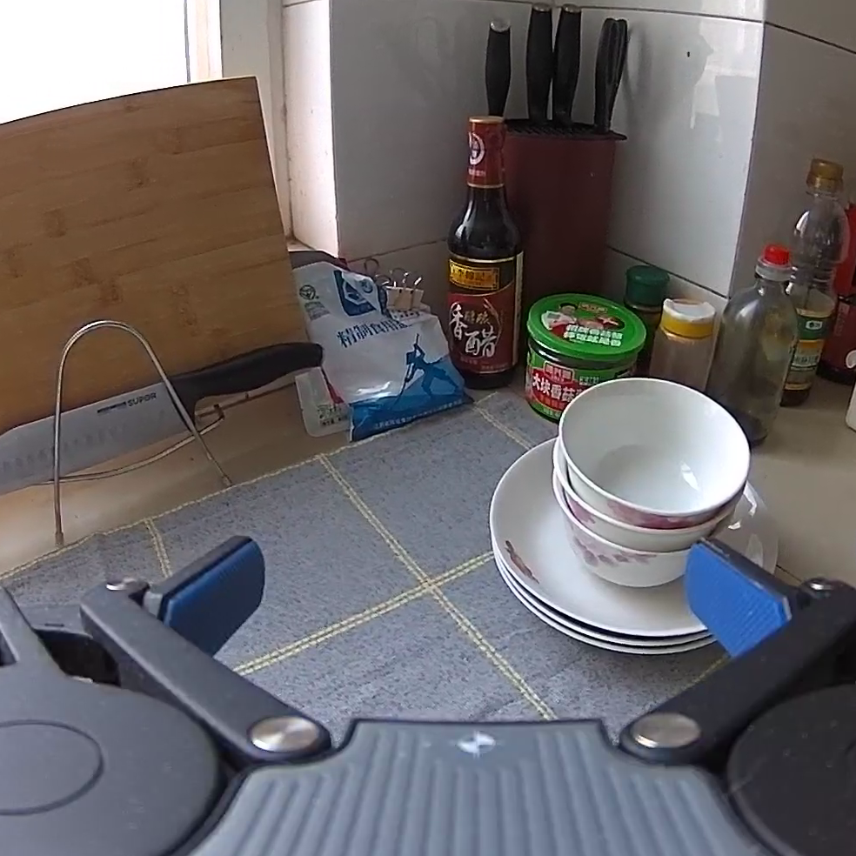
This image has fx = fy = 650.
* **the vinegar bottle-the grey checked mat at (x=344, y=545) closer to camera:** The grey checked mat.
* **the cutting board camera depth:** 383 mm.
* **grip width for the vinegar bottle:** 62 mm.
